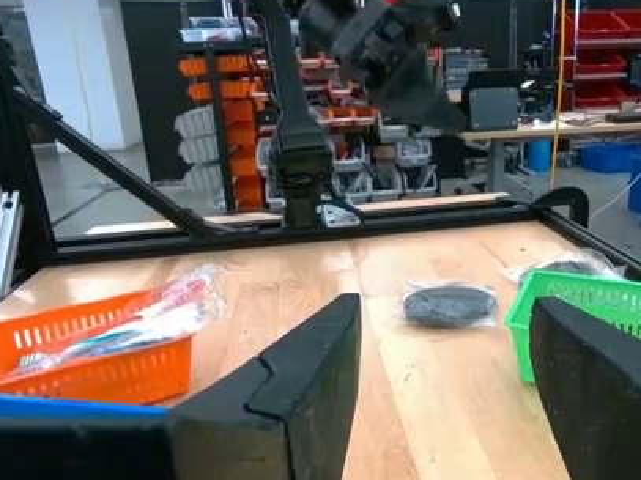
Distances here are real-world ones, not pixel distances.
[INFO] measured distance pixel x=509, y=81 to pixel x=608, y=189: 1820 mm
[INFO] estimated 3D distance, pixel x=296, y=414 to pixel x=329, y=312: 34 mm
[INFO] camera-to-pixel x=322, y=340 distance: 82 mm
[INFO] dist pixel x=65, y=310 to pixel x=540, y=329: 478 mm
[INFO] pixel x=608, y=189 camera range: 3512 mm
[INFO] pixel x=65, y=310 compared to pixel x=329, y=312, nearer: pixel x=329, y=312
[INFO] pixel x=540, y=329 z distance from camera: 93 mm
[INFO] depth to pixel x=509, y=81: 2244 mm
